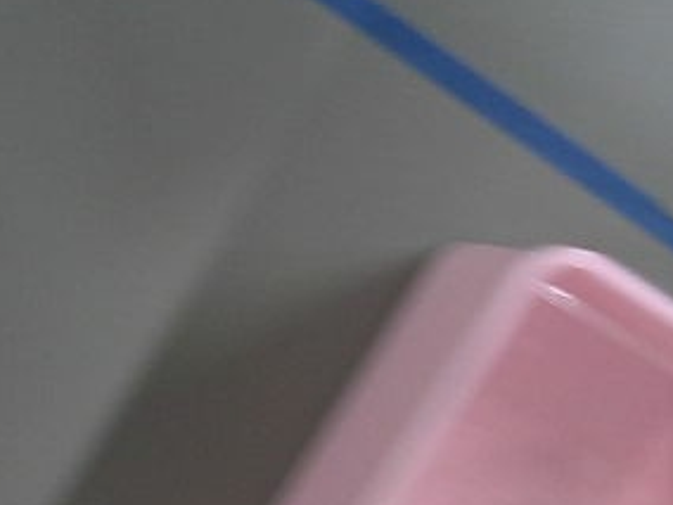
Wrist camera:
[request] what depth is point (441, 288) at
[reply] 32.8 centimetres
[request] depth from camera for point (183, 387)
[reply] 32.9 centimetres
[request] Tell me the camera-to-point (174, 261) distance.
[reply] 32.3 centimetres
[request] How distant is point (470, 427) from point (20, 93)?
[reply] 16.3 centimetres
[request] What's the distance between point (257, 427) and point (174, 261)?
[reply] 5.6 centimetres
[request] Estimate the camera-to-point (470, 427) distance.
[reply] 33.8 centimetres
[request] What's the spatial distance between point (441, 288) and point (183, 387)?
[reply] 8.2 centimetres
